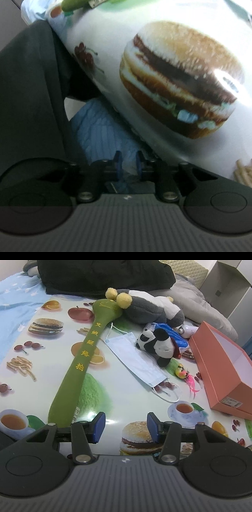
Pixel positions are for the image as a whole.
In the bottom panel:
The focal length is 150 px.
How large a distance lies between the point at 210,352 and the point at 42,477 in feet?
1.67

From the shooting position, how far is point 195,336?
52.8 centimetres

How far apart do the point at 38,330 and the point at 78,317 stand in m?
0.14

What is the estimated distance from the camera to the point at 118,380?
0.983ft

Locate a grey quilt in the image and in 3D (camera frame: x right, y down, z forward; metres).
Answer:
(204, 312), at (0.476, -0.444, 0.704)

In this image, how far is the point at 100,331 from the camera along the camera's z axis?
33.6 cm

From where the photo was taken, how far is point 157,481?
1.83 inches

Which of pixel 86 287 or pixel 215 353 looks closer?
pixel 215 353

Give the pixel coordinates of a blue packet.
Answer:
(177, 335)

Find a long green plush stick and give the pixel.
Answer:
(80, 368)

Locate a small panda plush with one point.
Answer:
[157, 342]

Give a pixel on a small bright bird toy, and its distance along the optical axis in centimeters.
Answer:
[181, 372], 36.8 centimeters

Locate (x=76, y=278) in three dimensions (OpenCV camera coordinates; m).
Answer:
(-0.192, -0.415, 0.426)

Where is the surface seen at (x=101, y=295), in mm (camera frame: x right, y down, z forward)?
(-103, -367, 503)

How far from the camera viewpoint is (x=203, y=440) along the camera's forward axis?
72mm

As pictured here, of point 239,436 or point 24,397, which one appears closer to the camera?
point 24,397

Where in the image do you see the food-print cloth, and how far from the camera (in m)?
(126,399), 0.279 m

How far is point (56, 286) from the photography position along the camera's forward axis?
0.44 meters

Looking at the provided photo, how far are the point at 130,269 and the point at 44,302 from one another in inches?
15.16

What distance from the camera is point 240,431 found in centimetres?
34.9

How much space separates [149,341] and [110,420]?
230 millimetres

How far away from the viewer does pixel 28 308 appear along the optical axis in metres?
0.34

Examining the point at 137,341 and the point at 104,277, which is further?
the point at 104,277
